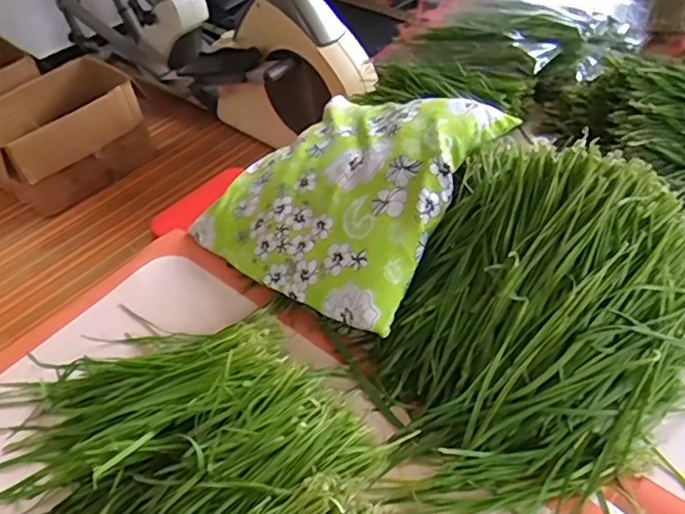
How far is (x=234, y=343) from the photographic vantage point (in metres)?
0.683

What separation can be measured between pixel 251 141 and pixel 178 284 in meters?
1.513

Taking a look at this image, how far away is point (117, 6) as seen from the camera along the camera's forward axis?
240.9cm

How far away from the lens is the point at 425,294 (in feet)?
2.278

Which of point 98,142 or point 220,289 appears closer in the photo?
point 220,289

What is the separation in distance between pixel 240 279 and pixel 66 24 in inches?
88.46

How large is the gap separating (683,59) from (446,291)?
852 millimetres

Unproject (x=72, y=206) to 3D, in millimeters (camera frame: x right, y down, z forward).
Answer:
(-910, -171, 1944)

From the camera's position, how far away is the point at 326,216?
748mm

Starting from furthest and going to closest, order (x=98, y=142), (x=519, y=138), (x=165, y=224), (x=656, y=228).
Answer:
(x=98, y=142)
(x=165, y=224)
(x=519, y=138)
(x=656, y=228)

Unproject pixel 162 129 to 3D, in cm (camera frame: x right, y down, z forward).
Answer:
(-68.3, -48.5, 219.0)

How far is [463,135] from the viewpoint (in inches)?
29.20

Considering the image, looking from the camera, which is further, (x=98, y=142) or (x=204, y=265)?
(x=98, y=142)

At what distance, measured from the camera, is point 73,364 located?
742 mm

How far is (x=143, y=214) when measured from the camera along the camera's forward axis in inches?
76.48

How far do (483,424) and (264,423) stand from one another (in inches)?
9.31

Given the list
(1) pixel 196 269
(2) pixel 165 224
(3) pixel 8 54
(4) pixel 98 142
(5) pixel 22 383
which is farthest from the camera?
(3) pixel 8 54

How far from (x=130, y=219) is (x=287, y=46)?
30.31 inches

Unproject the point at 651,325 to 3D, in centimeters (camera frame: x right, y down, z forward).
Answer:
(33.1, 7.3, 62.8)

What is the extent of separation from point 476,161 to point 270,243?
11.44 inches

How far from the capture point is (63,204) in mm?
1930

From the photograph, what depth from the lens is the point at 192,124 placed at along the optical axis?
224.7cm

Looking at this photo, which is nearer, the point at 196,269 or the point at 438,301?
the point at 438,301
